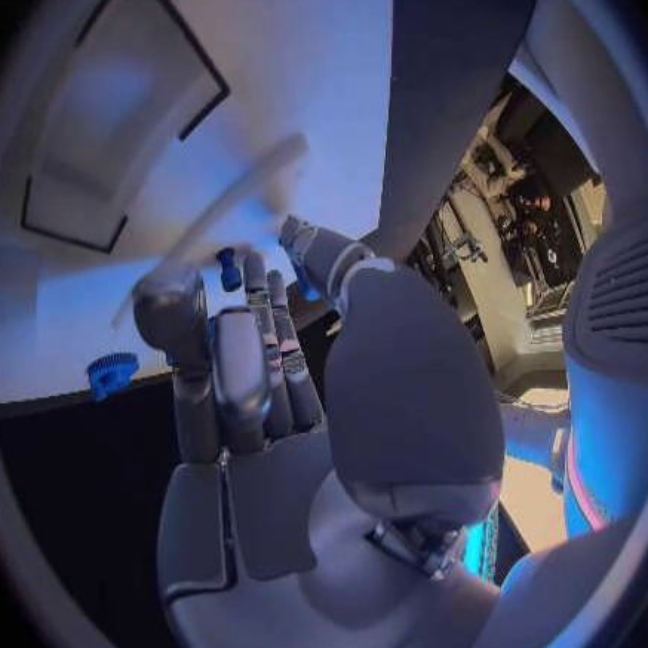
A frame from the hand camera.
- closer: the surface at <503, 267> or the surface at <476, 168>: surface at <476, 168>
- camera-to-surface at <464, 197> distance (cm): 212.0
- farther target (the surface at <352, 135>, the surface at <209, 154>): surface at <352, 135>
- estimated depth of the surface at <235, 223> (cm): 10.2
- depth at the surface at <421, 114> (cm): 9.4
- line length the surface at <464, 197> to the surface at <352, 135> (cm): 308.1
